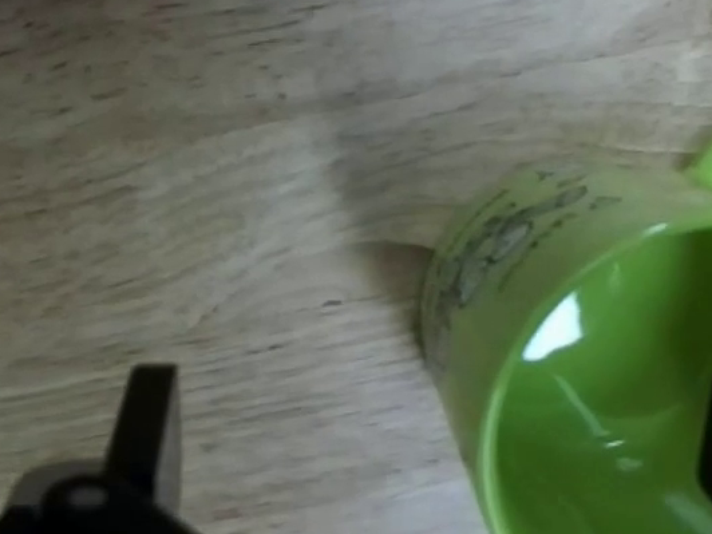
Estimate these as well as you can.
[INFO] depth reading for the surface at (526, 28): 25.4 centimetres.
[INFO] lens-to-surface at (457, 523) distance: 28.3 centimetres.
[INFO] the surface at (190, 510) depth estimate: 27.9 centimetres.
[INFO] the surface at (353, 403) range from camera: 27.4 centimetres.
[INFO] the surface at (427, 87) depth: 25.6 centimetres.
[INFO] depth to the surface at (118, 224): 26.0 centimetres.
